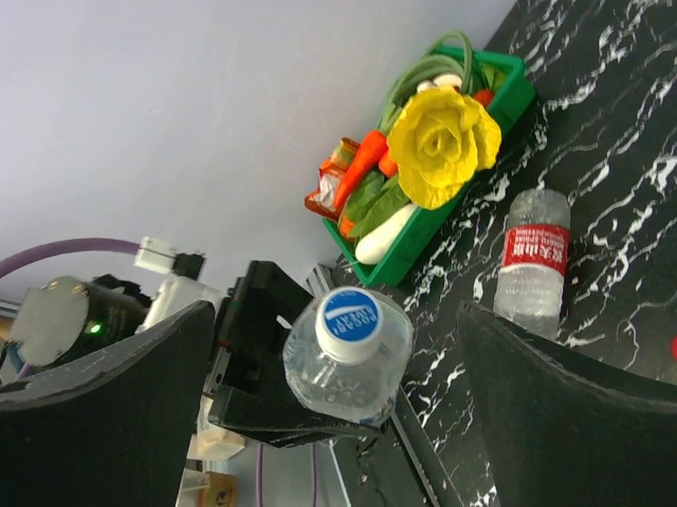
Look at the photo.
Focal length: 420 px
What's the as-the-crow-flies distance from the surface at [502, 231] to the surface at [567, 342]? About 6.6 in apart.
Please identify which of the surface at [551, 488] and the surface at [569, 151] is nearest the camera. Going with the surface at [551, 488].
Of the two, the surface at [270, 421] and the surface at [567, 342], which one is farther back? The surface at [567, 342] is further.
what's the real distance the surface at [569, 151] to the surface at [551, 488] I'd say 19.7 in.
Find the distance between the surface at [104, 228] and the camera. I'd say 28.8 in.
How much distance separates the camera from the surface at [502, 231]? About 21.0 in.
